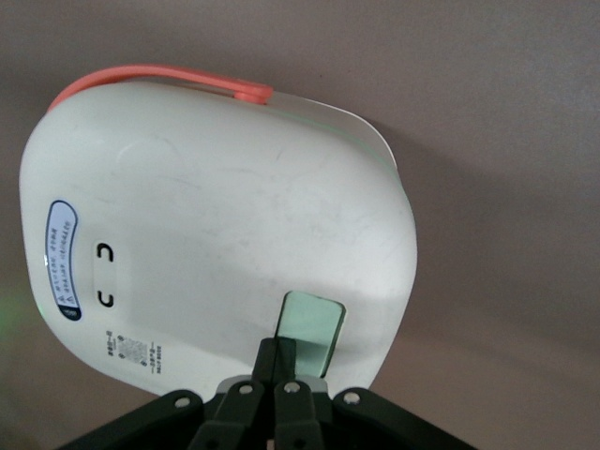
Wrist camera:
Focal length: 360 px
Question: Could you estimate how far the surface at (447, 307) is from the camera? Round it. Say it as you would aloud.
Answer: thirty-three centimetres

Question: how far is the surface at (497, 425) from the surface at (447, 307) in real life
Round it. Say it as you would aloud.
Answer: fifteen centimetres

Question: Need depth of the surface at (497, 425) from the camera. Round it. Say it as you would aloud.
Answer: thirty-seven centimetres

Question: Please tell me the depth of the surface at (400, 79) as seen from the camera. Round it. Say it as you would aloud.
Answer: twenty-seven centimetres

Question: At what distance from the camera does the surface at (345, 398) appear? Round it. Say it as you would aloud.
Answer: ten centimetres

